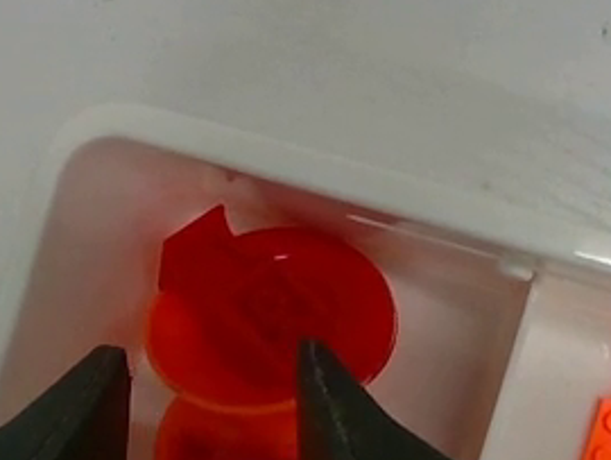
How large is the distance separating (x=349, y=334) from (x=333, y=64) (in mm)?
71

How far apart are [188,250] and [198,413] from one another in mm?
34

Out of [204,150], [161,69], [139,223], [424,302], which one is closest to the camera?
[204,150]

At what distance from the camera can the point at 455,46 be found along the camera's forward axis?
214 mm

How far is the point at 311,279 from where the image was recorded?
7.36 inches

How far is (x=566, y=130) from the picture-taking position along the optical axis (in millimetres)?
208

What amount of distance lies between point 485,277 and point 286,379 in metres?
0.044

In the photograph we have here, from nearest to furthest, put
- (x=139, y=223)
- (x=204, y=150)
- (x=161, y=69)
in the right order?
1. (x=204, y=150)
2. (x=139, y=223)
3. (x=161, y=69)

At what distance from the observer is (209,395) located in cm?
17.6

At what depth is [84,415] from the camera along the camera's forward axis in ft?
0.354

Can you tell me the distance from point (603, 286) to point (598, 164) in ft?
0.188

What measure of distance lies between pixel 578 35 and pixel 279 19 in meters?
0.070

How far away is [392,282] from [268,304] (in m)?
0.036

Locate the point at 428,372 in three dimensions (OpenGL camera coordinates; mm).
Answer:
(27, -32, -202)

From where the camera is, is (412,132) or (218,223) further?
(412,132)

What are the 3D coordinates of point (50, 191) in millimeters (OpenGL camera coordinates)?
(-46, 7, -158)

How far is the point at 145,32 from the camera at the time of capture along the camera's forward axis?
0.744 feet

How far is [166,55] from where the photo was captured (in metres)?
0.225

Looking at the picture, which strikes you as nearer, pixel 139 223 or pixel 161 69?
pixel 139 223

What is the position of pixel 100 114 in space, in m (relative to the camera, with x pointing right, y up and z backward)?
(-0.037, 0.021, -0.159)

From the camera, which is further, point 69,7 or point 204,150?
point 69,7

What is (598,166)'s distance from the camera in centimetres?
20.6

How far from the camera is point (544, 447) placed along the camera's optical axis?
19.6 centimetres
